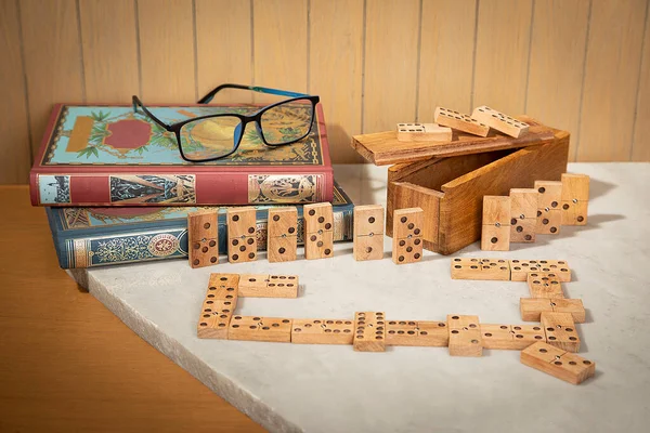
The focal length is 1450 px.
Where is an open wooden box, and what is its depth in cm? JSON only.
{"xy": [470, 184], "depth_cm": 117.6}
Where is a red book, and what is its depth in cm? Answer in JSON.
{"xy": [160, 167], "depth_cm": 118.8}
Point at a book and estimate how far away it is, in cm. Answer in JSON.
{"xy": [154, 232], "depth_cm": 113.9}
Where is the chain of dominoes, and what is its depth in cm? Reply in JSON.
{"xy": [428, 333], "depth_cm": 102.9}
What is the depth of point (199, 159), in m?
1.21
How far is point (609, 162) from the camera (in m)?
1.41
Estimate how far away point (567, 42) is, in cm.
135.7
